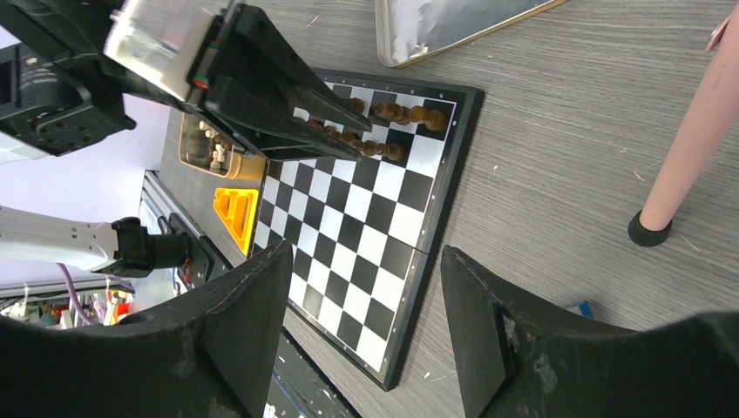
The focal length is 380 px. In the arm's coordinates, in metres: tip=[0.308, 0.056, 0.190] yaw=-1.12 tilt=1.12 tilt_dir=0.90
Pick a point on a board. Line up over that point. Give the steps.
Board: at (357, 212)
Going straight down, the gripper lands at: (526, 245)
Gap right in the picture ≈ -0.162 m
Gap up in the picture ≈ 0.030 m
Picture right, in the arm's axes = (cos(yaw), sin(yaw)) = (cos(-1.12), sin(-1.12)) = (0.436, -0.900)
Picture up, in the arm's axes = (-sin(yaw), cos(yaw)) = (0.900, 0.436)
Move = gap right × picture right + gap up × picture up = -0.162 × (0.436, -0.900) + 0.030 × (0.900, 0.436) = (-0.044, 0.159) m
Goal = tip + move = (0.308, 0.056) + (-0.044, 0.159) = (0.264, 0.215) m
Distance to move = √((-0.044)² + 0.159²) = 0.165 m
Lined up already (within 0.02 m)? 0.165 ≥ 0.02, so no
